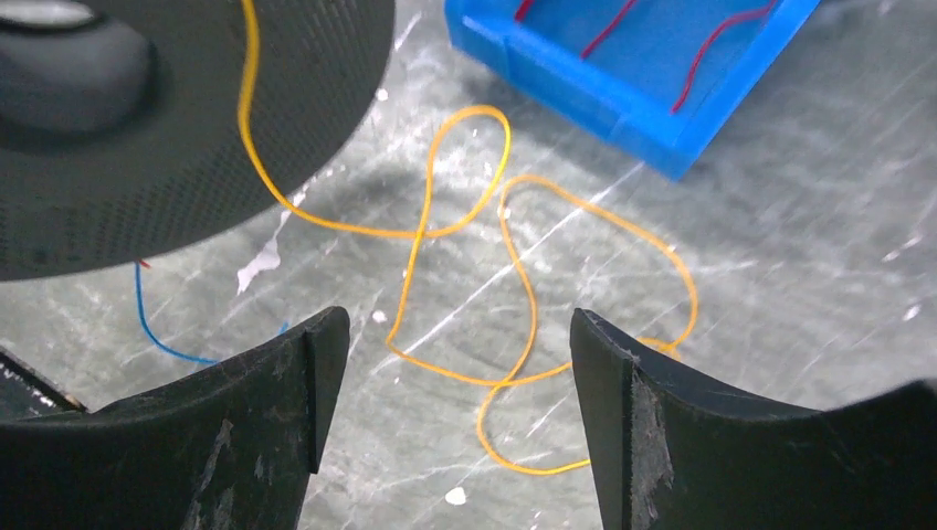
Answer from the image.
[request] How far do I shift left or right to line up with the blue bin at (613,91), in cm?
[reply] For the blue bin at (613,91): 7.2cm to the right.
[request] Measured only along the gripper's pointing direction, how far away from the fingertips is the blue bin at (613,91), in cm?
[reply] That'd be 13.4cm.
